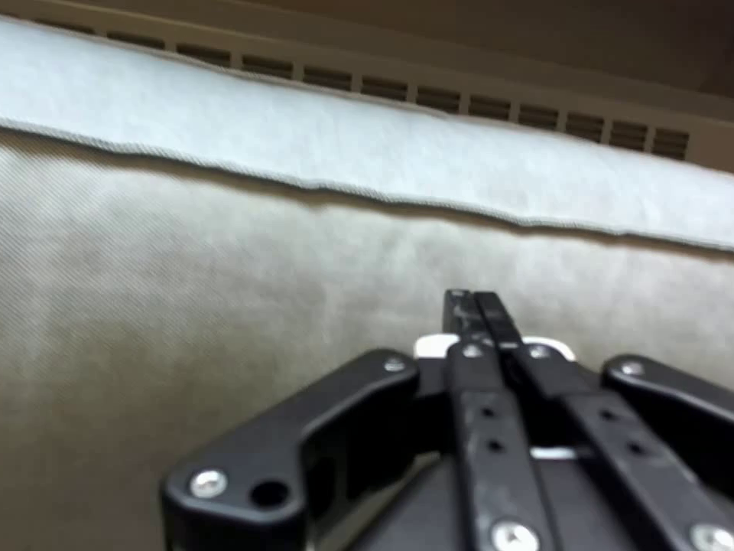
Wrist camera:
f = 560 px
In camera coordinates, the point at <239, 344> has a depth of 0.247 metres.
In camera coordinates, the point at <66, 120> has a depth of 0.233 metres.
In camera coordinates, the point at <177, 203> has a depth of 0.242 metres.
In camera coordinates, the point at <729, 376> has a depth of 0.329 metres.
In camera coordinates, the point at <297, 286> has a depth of 0.254 metres.
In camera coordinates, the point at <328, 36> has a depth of 0.622 metres.
